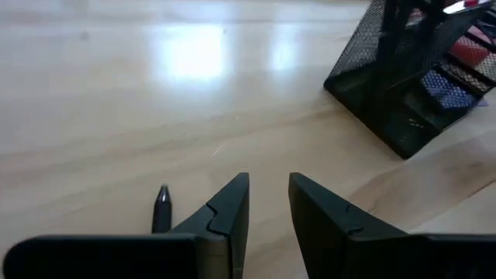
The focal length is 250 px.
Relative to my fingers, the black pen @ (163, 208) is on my left.
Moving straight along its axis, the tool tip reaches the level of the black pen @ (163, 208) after 1.0 inches.
